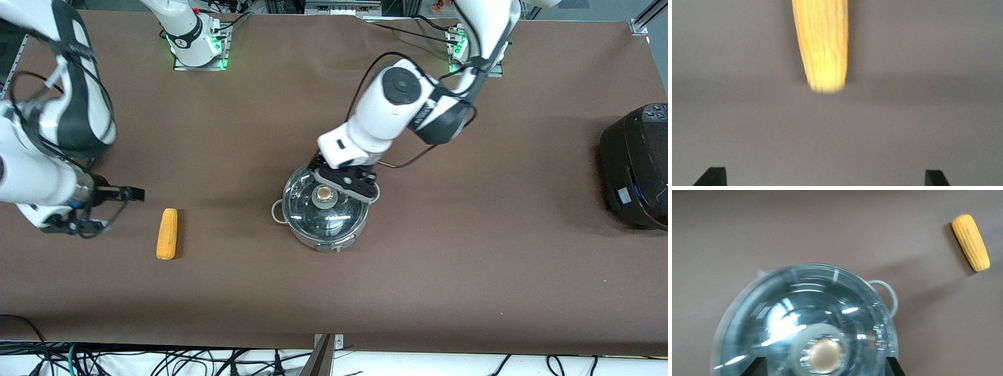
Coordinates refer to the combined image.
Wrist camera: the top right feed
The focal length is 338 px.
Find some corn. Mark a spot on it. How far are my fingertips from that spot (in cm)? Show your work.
Where the fingertips would meet: at (828, 177), depth ~ 16.4 cm
Corn: at (819, 5), depth ~ 28.9 cm
Ahead = object depth - fingertip depth = 28.9 - 16.4 = 12.5 cm
Right of the fingertips ~ -1.7 cm
Down from the fingertips ~ -10.2 cm
Straight-line distance = sqrt(ahead**2 + right**2 + down**2) = sqrt(12.5**2 + (-1.7)**2 + (-10.2)**2) = 16.2 cm
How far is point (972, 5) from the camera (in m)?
0.34
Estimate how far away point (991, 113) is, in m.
0.37
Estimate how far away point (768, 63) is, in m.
0.35
